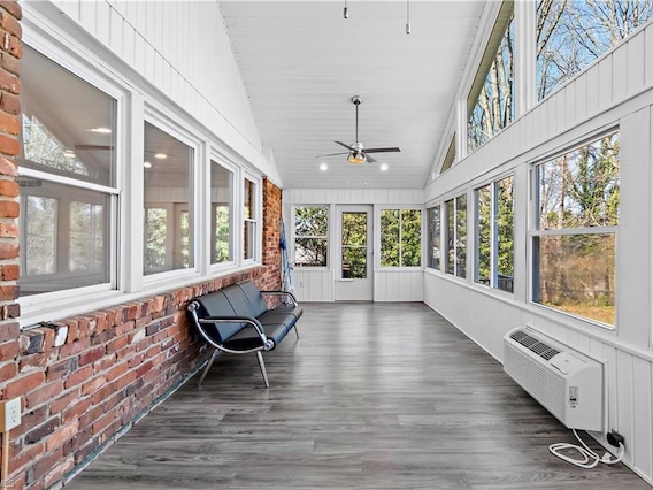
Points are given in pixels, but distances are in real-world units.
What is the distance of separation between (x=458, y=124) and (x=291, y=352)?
3.90 metres

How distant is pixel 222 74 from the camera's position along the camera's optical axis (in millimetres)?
4407

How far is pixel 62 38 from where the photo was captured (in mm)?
2065

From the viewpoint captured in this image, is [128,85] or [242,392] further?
[242,392]

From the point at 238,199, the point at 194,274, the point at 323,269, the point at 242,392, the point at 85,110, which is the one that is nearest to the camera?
the point at 85,110

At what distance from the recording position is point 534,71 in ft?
11.4

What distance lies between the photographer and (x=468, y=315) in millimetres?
5132

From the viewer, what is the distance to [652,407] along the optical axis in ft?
6.52

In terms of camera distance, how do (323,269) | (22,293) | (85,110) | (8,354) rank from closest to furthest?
(8,354) < (22,293) < (85,110) < (323,269)

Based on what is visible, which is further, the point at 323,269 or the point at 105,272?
the point at 323,269

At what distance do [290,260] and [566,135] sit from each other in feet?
19.6

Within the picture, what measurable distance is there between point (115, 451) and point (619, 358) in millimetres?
2946

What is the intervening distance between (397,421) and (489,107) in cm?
375

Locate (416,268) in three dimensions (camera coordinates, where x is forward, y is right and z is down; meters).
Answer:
(8.16, 1.86, 0.48)

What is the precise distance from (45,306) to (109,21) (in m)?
1.61

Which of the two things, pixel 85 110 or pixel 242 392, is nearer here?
pixel 85 110

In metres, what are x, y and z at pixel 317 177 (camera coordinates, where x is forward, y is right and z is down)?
(7.73, -0.16, -1.30)

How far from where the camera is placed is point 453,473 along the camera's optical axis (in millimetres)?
2117

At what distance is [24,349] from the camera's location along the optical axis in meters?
1.72

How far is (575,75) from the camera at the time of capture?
2.75m

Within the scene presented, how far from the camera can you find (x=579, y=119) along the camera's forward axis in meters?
2.67

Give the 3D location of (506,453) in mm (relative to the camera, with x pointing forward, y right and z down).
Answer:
(2296, 1046, 1212)

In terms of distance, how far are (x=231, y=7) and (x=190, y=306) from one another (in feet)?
10.7
